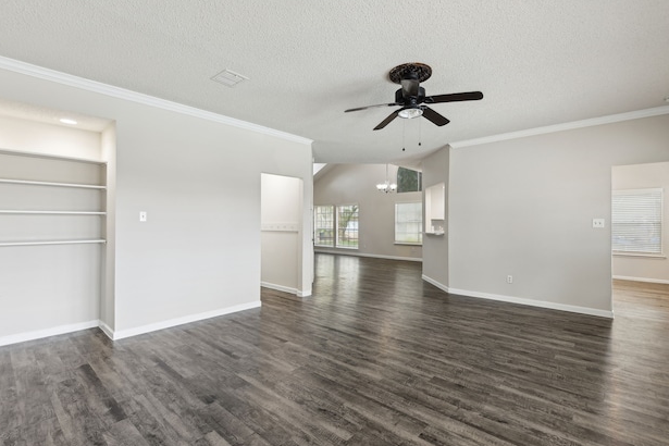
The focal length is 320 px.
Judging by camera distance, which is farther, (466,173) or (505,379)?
(466,173)

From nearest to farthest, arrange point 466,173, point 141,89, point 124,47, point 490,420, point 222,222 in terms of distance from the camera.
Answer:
point 490,420
point 124,47
point 141,89
point 222,222
point 466,173

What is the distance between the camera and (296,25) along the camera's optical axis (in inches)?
87.8

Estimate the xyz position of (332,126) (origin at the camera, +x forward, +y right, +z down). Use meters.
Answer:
(4.57, -0.03, -1.40)

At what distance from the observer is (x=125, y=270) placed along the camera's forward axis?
3442 millimetres

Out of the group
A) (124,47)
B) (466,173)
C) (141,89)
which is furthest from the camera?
(466,173)

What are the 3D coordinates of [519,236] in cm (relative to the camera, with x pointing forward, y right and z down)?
(489, 288, 21)

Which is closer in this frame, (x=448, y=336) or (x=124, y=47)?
(x=124, y=47)

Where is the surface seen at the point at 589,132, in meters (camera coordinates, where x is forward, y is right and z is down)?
(4.30, 3.51, -1.25)

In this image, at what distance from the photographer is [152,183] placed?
11.9 ft

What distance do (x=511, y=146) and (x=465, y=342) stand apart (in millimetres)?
3276

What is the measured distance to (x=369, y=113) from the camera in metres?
3.98

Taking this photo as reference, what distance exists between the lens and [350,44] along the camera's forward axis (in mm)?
2437

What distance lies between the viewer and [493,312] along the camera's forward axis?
4390 millimetres

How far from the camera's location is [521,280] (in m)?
4.87

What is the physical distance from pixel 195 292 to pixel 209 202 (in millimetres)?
1141

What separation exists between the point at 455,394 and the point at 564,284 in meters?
3.28

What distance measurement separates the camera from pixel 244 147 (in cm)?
446

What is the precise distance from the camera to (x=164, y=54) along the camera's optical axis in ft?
8.65

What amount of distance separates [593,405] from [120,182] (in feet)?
15.0

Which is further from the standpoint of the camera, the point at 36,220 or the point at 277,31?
the point at 36,220

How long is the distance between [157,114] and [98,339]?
2530 mm

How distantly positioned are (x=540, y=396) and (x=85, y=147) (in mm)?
5169
